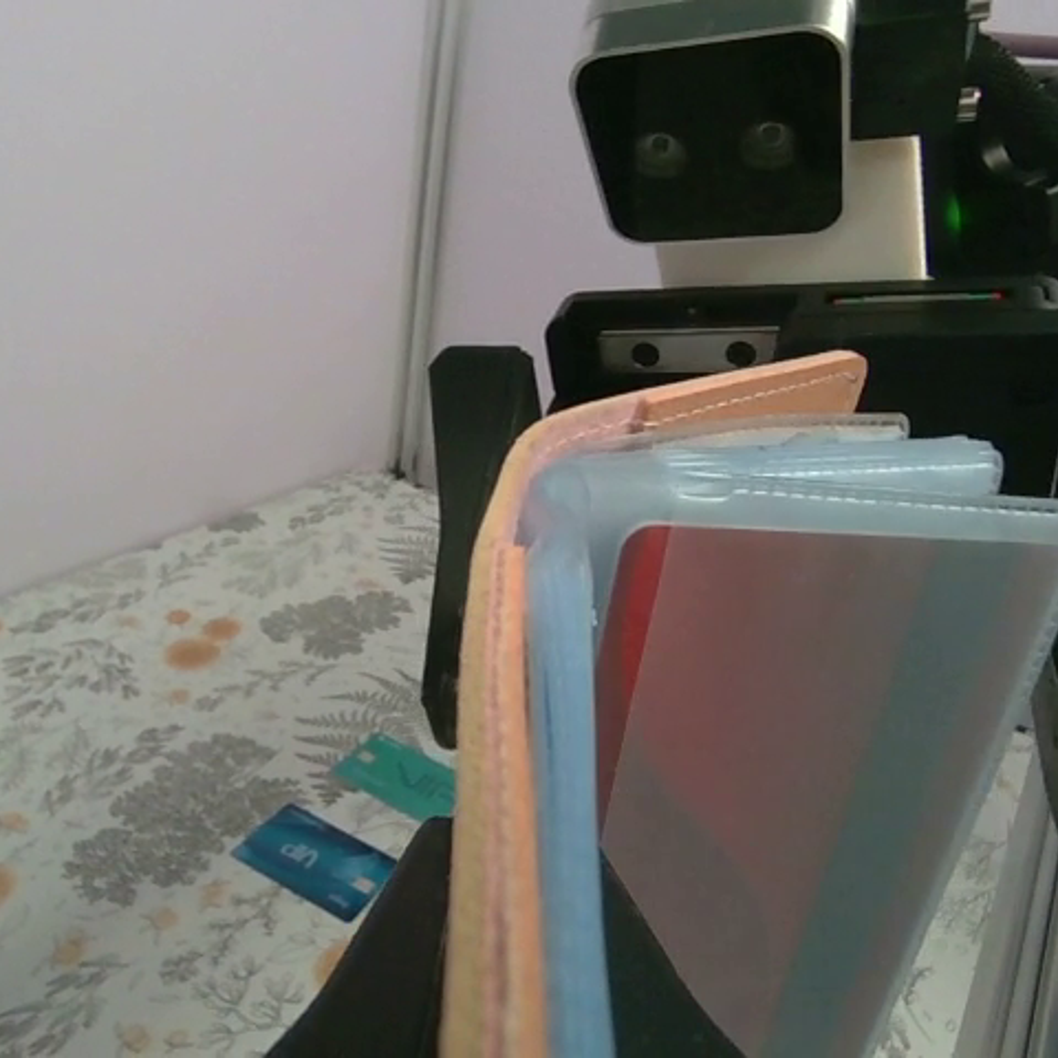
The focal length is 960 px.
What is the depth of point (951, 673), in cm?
10.9
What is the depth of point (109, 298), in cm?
74.2
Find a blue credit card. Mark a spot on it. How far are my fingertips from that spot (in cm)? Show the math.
Where the fingertips would meet: pixel (507, 871), depth ≈ 9.5 cm
Blue credit card: pixel (300, 849), depth ≈ 55.3 cm
Ahead = object depth − fingertip depth = 55.3 − 9.5 = 45.8 cm
Right of the fingertips ≈ -11.1 cm
Down from the fingertips ≈ 15.3 cm
Straight-line distance = √(ahead² + right² + down²) = √(45.8² + (-11.1)² + 15.3²) = 49.5 cm
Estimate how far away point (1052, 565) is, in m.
0.104
